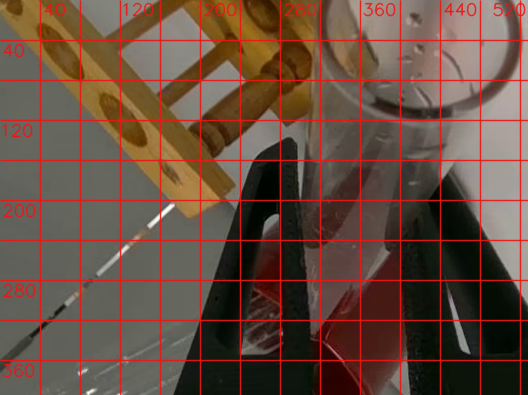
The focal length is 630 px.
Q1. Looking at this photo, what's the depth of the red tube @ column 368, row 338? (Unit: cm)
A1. Close to 23.0 centimeters.

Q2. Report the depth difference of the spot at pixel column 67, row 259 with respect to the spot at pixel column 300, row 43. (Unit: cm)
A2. 15.7 centimeters behind.

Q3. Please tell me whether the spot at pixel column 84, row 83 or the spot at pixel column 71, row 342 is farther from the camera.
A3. The spot at pixel column 71, row 342 is further.

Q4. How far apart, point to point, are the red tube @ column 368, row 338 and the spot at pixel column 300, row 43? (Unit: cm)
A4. It's about 11.6 centimeters.

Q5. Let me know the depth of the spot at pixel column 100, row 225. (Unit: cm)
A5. It's 41.4 centimeters away.

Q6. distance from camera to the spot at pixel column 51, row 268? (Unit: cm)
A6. Roughly 39.8 centimeters.

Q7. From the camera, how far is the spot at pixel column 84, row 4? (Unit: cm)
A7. Approximately 38.0 centimeters.

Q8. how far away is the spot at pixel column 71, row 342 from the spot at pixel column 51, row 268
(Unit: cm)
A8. About 4.8 centimeters.

